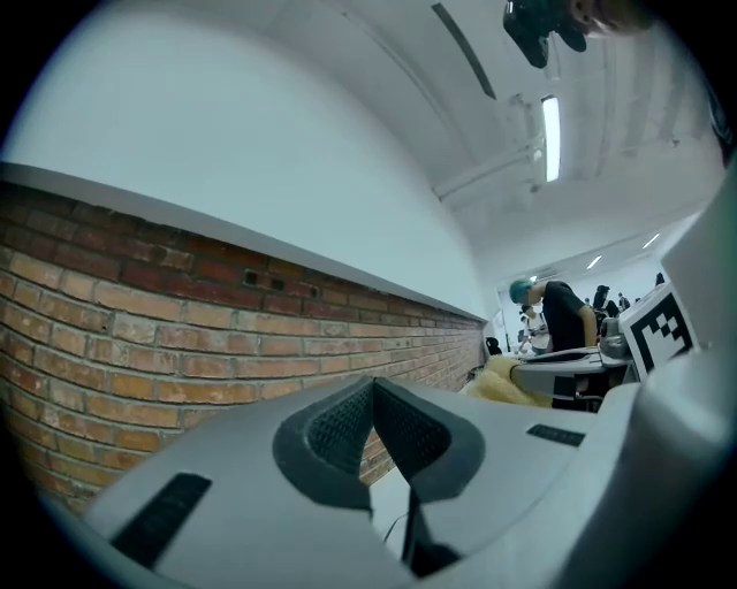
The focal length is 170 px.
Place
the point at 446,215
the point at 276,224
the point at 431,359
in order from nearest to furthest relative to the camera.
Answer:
the point at 276,224 < the point at 431,359 < the point at 446,215

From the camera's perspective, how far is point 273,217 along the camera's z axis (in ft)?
1.142

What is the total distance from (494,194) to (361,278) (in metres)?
2.910

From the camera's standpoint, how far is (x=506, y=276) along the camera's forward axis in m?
2.709

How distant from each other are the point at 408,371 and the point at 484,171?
2.069 meters

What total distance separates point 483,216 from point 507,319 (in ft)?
8.476

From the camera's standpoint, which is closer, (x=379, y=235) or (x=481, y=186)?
(x=379, y=235)

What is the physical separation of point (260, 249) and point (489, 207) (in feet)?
11.062

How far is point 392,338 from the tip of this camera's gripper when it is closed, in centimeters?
70.5

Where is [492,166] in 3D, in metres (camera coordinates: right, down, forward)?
(1.262, -1.316, 1.356)

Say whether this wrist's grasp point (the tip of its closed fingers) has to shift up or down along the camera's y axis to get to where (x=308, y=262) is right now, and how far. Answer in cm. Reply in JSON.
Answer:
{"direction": "up", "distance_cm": 13.6}

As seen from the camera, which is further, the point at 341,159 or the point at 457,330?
the point at 457,330

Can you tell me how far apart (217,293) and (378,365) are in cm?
60.3

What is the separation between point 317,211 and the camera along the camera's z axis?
0.450m

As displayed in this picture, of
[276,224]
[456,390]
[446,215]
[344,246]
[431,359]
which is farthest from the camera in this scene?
[446,215]

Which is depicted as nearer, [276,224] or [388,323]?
[276,224]

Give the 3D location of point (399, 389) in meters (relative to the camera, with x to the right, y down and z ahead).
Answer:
(0.016, 0.055, 0.090)

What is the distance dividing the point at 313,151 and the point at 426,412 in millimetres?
726

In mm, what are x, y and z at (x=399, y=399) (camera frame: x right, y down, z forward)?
(15, 57, 83)

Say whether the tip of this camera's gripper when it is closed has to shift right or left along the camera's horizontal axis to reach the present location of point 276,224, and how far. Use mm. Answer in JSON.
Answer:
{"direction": "left", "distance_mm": 220}

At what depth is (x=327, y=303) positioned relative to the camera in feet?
1.893

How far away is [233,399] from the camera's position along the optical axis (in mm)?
300

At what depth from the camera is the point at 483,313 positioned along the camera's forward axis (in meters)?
2.260

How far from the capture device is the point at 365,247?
0.573 m

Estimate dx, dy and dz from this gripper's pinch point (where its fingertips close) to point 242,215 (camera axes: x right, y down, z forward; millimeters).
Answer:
(-273, -212, 185)

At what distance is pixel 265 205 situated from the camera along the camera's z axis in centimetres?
33.7

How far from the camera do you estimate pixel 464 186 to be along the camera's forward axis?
5.547ft
